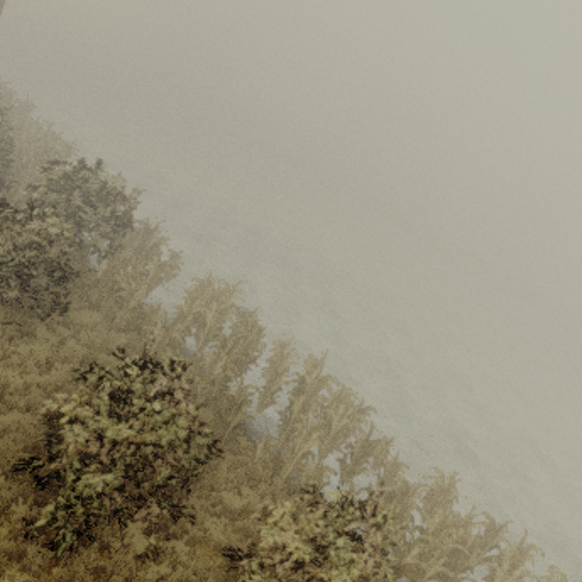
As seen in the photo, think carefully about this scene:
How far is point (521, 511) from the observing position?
16334mm

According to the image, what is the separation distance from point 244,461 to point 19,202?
1208 centimetres

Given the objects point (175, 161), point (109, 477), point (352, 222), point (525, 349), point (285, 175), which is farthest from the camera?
point (285, 175)

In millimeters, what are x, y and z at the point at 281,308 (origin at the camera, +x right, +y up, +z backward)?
(-295, -806, -23735)

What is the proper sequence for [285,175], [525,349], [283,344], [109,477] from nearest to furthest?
[109,477], [283,344], [525,349], [285,175]

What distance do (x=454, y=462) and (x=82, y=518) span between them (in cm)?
1294

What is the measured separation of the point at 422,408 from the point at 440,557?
9.91 metres

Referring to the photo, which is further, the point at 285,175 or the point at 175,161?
the point at 285,175

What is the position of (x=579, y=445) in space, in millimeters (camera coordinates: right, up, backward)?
(14210, -7617, -24917)

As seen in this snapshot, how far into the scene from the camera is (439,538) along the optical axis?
1074cm

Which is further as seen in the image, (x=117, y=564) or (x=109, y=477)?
(x=117, y=564)

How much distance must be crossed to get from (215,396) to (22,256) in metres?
5.40

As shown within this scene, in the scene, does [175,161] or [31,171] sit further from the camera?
[175,161]

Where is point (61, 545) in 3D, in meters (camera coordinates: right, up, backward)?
(-3.10, -3.51, -7.69)

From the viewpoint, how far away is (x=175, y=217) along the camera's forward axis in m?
29.3

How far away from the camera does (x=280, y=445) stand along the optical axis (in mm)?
13425

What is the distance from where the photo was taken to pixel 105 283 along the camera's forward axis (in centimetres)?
1588

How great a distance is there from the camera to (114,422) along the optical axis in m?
8.50

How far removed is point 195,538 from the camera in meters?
9.68

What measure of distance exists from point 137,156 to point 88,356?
28991 millimetres
